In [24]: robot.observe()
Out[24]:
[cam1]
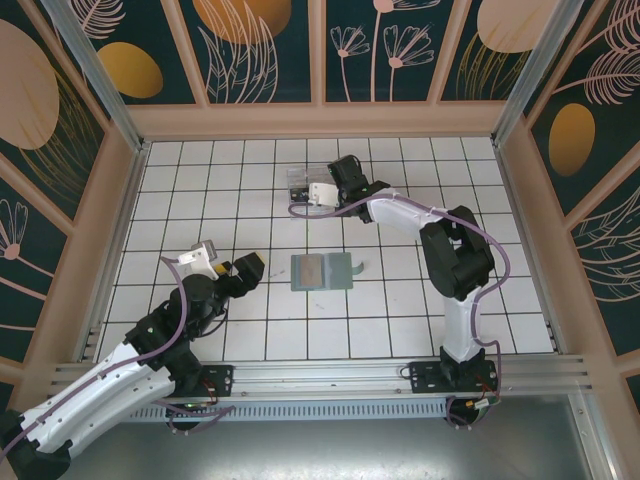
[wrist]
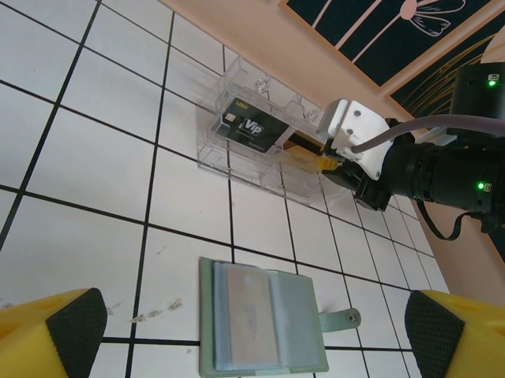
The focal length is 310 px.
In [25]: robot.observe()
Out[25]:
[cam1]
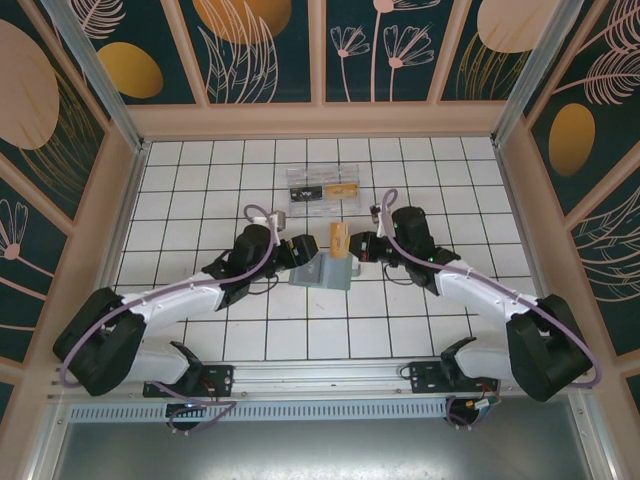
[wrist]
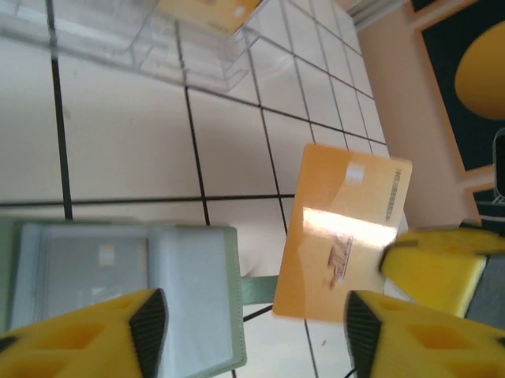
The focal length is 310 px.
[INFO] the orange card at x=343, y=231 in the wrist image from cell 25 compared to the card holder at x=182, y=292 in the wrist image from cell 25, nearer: The orange card
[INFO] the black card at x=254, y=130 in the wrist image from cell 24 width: 5.3 cm
